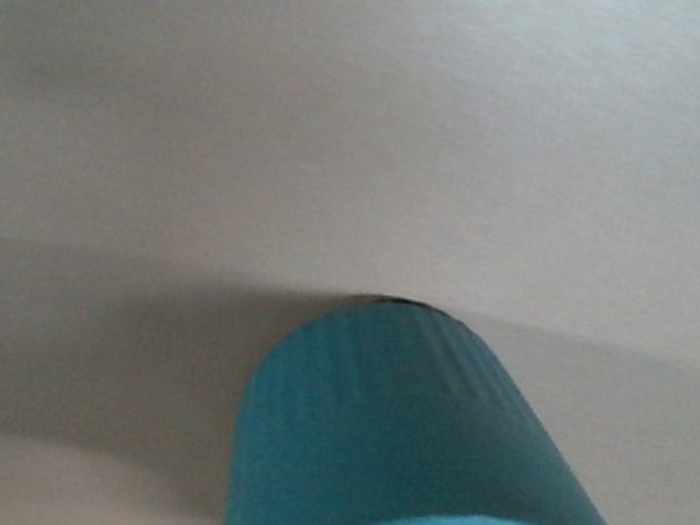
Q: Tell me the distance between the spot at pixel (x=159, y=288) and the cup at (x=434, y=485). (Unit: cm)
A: approx. 10 centimetres
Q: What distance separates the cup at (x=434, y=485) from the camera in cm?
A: approx. 12 centimetres
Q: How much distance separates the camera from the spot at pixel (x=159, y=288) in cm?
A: approx. 19 centimetres
